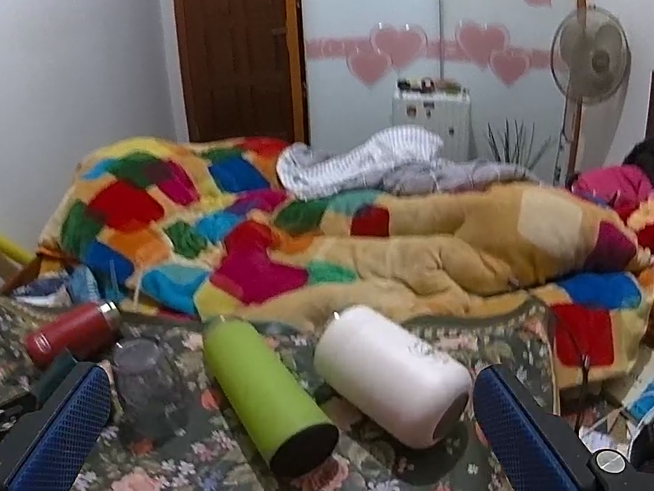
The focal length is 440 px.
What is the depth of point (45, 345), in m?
0.44
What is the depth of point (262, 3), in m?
2.49
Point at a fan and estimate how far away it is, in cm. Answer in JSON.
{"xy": [589, 57], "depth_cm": 130.8}
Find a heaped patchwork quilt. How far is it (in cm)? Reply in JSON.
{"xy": [302, 233], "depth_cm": 90.6}
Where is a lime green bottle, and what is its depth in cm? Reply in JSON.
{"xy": [267, 395], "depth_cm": 35.4}
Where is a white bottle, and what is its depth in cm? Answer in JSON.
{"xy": [389, 377], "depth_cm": 33.8}
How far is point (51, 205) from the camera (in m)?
1.77
